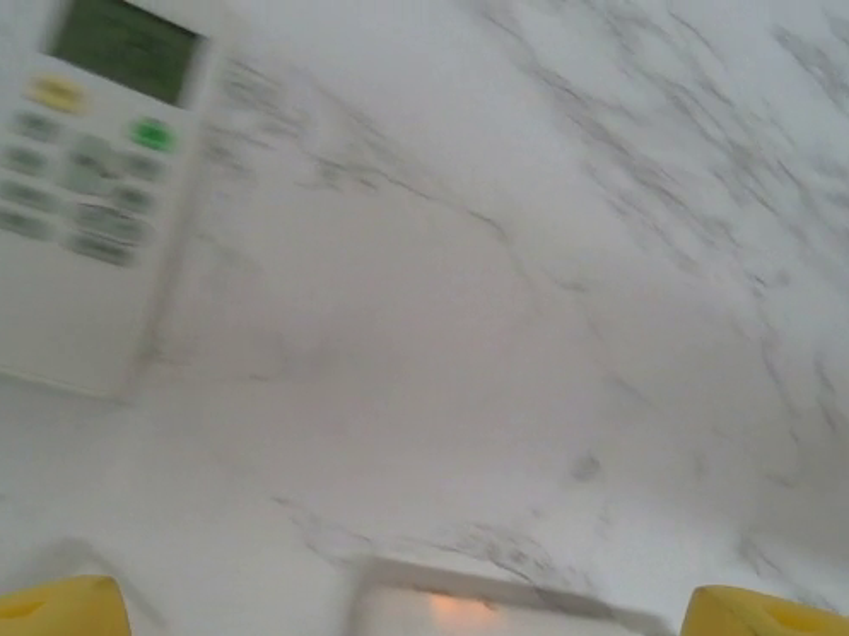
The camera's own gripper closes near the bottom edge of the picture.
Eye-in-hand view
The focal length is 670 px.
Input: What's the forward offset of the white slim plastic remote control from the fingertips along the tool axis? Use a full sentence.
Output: The remaining forward travel before the fingers are even with the white slim plastic remote control is 96 millimeters.
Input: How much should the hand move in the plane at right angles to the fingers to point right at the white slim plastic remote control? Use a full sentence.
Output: To face the white slim plastic remote control head-on, the hand should translate 96 millimeters to the left and 16 millimeters up.
